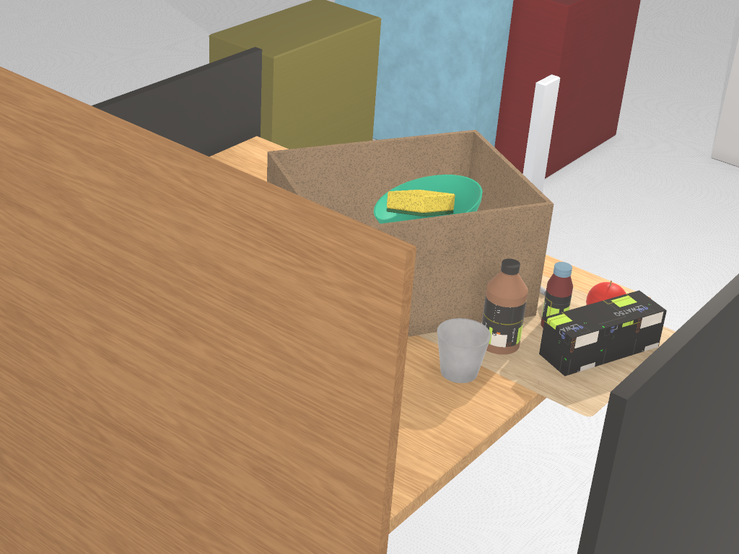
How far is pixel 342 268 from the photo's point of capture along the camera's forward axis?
1484 millimetres

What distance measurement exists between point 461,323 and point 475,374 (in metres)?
0.09

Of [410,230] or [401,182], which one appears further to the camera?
[401,182]

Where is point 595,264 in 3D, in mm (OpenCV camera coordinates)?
(700, -39, 3796)

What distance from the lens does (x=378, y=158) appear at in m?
2.20

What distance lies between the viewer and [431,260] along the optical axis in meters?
1.98

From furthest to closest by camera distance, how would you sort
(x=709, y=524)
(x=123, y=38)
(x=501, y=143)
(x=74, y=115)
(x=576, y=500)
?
(x=123, y=38)
(x=501, y=143)
(x=576, y=500)
(x=709, y=524)
(x=74, y=115)

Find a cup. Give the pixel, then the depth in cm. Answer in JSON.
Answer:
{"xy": [462, 348], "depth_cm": 189.5}

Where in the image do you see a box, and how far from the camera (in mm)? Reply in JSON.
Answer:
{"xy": [602, 332], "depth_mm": 1971}

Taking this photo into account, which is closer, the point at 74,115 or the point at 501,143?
the point at 74,115

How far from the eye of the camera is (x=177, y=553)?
1973 millimetres

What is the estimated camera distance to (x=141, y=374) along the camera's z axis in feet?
6.04

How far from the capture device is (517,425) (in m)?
3.07

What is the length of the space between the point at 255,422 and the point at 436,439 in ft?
0.93

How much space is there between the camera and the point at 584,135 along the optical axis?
173.90 inches

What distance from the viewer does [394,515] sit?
1672mm

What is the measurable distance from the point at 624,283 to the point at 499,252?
177.2 centimetres

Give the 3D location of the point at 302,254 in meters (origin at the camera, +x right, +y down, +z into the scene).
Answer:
(-0.084, -0.027, 1.519)

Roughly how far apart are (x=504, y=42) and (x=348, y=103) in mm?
731
